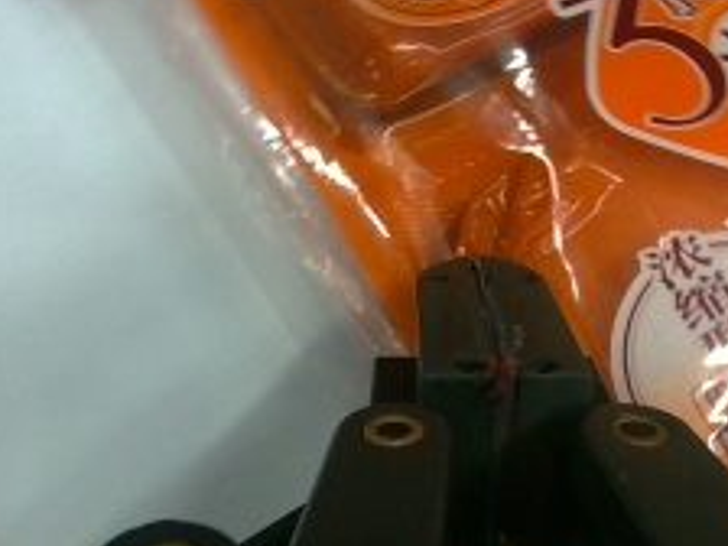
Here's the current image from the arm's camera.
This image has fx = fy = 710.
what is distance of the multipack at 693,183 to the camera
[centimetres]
11.0

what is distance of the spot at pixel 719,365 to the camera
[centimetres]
10.0

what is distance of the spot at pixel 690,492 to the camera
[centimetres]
6.1

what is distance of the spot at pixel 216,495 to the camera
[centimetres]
10.7

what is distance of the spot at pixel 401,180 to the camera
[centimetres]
10.7

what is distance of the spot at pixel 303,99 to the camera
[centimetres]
11.1

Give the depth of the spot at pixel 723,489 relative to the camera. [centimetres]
6.1

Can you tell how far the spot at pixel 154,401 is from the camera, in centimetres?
11.1

